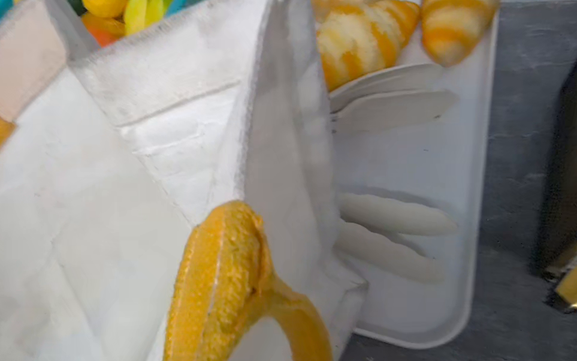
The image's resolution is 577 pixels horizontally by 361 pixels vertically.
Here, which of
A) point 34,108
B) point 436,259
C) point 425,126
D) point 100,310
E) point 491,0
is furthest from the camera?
point 491,0

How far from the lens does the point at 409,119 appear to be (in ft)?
1.287

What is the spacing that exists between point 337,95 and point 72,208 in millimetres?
255

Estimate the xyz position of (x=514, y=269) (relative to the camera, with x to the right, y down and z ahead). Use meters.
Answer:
(0.148, 0.060, 0.321)

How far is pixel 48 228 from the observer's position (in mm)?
189

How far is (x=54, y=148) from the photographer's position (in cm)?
18.7

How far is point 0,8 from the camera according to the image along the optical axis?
0.422m

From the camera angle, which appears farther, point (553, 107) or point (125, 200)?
point (553, 107)

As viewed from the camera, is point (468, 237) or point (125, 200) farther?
point (468, 237)

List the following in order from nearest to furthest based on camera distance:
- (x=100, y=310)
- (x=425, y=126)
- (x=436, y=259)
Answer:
1. (x=100, y=310)
2. (x=436, y=259)
3. (x=425, y=126)

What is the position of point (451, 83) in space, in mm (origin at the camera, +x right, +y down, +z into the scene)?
(134, -76, 408)

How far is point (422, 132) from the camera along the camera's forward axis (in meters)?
0.383

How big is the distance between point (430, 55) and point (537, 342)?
0.784ft

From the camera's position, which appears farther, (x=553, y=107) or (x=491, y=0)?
(x=491, y=0)

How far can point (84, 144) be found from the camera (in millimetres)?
193

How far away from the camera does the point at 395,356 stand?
292mm

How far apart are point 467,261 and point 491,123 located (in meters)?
0.129

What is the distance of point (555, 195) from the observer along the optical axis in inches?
13.01

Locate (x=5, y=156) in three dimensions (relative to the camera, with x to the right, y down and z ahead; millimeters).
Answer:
(-142, -13, 177)

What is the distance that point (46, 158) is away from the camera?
0.186m

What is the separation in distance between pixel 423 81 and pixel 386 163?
0.072m

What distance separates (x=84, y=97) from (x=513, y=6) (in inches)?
16.45

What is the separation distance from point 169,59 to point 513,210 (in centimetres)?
27.9
